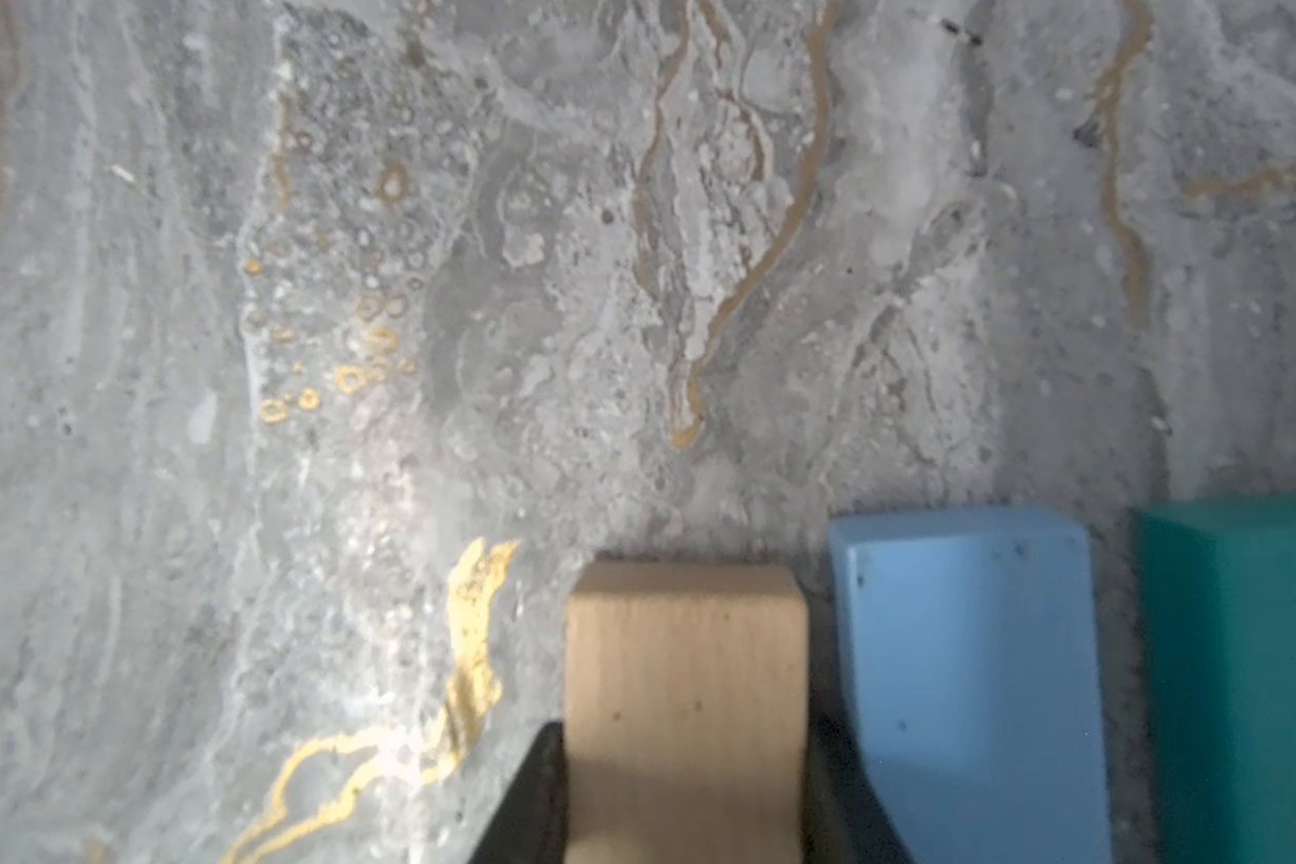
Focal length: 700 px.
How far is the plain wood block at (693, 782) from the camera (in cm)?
8.0
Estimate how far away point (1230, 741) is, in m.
0.08
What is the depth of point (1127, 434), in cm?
9.4
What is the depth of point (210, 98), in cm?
9.5
